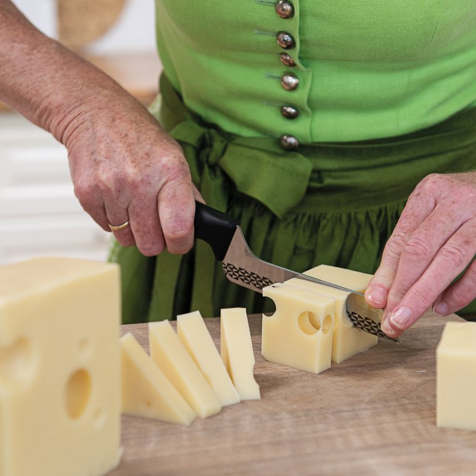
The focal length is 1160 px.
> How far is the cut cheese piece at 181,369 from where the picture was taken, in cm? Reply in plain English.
The distance from the camera to the cut cheese piece at 181,369 is 73.6 cm.
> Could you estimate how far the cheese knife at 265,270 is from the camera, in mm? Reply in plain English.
The cheese knife at 265,270 has a depth from the camera of 816 mm.
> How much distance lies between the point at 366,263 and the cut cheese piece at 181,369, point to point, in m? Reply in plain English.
A string stretched from the point at 366,263 to the cut cheese piece at 181,369 would measure 0.209 m.
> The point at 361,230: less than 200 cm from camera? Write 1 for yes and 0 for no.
1
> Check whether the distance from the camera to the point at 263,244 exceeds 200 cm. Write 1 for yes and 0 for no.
0
